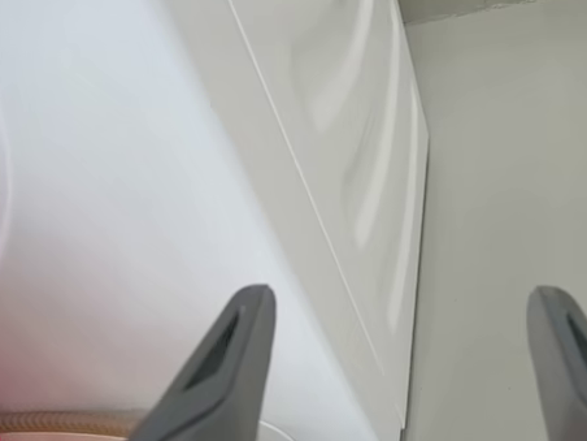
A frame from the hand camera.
<question>distance camera the spot at (x=147, y=366)</question>
<answer>about 38.6 centimetres</answer>
<question>Range to the spot at (x=265, y=77)?</question>
<answer>about 30.2 centimetres</answer>
<question>Which one is more distant from the lens: the spot at (x=360, y=384) or the spot at (x=469, y=4)?</question>
<answer>the spot at (x=469, y=4)</answer>
<question>What's the camera's distance to the spot at (x=295, y=269)?</question>
<answer>about 31.3 centimetres</answer>
<question>What distance is there between the spot at (x=469, y=4) and the spot at (x=295, y=269)?</question>
<answer>about 81.9 centimetres</answer>
<question>How far does the spot at (x=346, y=299) lie from the point of view of this shot?</question>
<answer>about 37.8 centimetres</answer>
